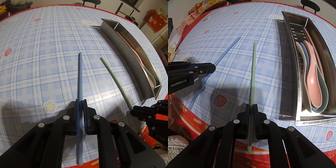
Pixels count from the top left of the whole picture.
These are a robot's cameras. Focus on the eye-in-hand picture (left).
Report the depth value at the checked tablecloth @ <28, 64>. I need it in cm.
Around 12.6cm.

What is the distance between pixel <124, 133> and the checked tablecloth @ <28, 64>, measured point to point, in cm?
Around 18.3cm.

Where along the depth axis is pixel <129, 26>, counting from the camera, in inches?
Around 14.3in.

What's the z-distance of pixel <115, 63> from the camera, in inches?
Around 7.2in.

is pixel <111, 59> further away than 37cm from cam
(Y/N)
N.

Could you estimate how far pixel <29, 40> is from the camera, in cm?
Around 14.3cm.

